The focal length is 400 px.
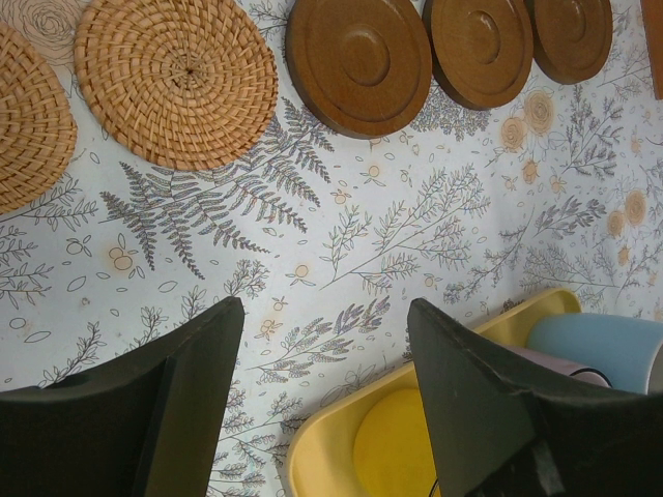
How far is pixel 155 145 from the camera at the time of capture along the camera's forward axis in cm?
21.8

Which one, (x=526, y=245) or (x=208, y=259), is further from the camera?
(x=526, y=245)

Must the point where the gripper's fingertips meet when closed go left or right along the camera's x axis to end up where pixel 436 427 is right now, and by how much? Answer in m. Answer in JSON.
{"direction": "right", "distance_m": 0.033}

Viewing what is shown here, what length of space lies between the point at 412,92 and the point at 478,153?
0.083 metres

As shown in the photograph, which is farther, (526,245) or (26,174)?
(526,245)

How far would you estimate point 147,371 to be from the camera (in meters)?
0.080

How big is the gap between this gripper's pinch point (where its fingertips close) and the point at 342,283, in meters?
0.132

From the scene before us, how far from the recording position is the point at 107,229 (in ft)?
0.707

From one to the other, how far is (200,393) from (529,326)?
339 millimetres

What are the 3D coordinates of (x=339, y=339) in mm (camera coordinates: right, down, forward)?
(3, 59, 282)

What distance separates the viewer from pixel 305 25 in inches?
9.75

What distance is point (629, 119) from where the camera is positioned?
0.423m

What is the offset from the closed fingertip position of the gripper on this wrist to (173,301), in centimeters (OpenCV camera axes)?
(-8.9, 0.9, 8.3)

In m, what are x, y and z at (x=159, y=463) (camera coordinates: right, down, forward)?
(-0.035, 0.042, 0.079)

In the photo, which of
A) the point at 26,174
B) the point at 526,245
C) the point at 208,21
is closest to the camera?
the point at 26,174

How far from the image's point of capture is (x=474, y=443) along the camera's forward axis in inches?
3.28

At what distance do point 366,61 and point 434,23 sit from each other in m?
0.066

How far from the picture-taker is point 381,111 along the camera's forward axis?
0.277 metres

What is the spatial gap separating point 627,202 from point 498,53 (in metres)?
0.237

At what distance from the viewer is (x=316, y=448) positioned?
0.896 ft

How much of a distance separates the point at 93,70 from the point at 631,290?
0.529 m

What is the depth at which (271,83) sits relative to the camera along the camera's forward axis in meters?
0.246

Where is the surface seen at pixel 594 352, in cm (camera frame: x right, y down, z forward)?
(20.0, 7.6, 30.8)

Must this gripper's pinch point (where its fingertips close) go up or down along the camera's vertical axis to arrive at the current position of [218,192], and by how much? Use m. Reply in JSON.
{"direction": "up", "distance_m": 0.056}

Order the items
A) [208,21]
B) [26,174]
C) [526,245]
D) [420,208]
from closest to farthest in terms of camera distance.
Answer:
[26,174] → [208,21] → [420,208] → [526,245]

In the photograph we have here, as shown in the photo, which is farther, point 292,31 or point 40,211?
point 292,31

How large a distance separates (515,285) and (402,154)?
0.163m
